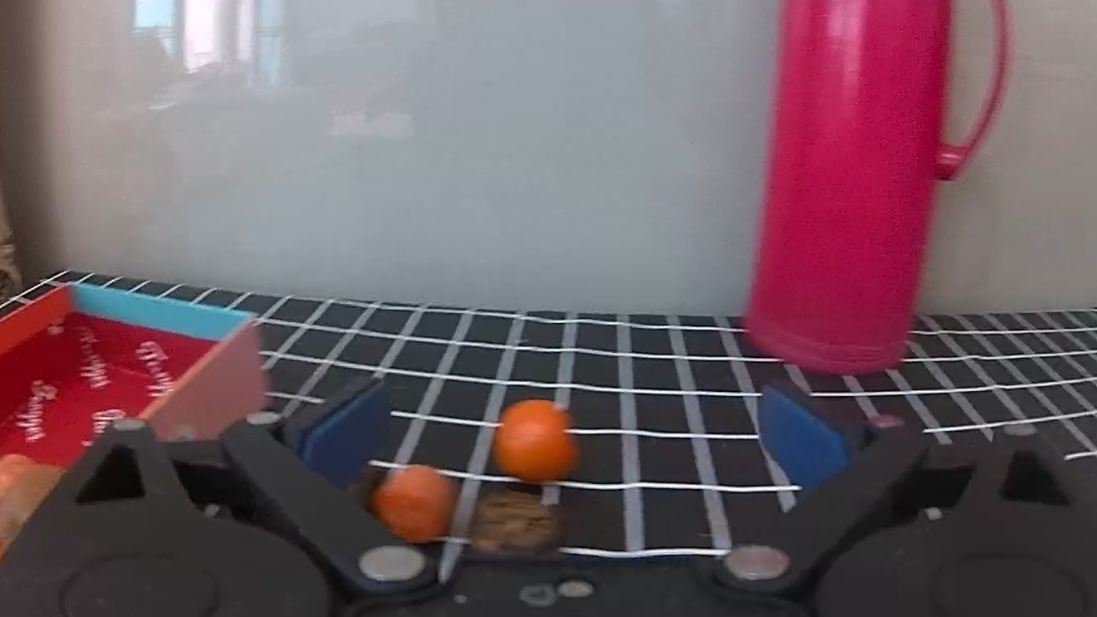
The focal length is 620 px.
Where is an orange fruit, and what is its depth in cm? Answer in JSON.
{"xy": [534, 442], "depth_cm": 28.0}
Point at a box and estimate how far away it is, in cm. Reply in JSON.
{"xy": [77, 359], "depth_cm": 32.3}
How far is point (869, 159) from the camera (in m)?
0.378
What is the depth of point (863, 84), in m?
0.367
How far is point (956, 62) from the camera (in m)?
0.462
